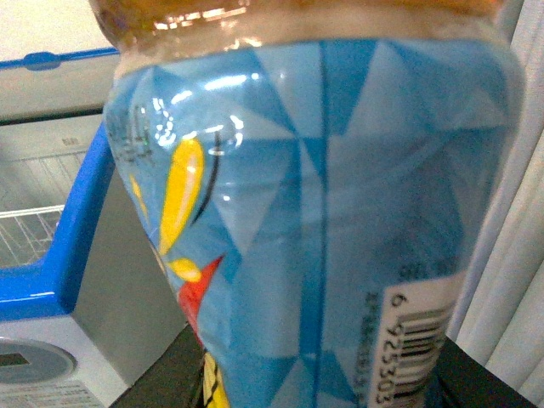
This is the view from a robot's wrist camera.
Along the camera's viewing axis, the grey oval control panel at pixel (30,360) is 0.315 m out.
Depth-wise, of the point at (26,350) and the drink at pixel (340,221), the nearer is the drink at pixel (340,221).
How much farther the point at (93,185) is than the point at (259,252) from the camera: 0.285 m.
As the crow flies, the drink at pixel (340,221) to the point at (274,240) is 0.012 m.
